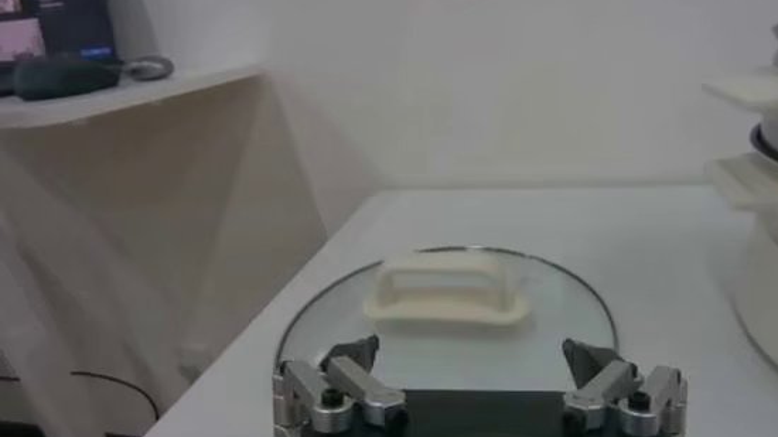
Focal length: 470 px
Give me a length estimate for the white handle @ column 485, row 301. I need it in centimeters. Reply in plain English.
Approximately 11.1 cm.
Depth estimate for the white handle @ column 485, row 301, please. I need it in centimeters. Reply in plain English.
Roughly 37.1 cm.
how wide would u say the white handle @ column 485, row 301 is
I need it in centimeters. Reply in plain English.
Somewhere near 5.4 cm.
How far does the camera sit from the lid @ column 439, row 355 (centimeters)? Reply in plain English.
Depth: 36.6 cm.
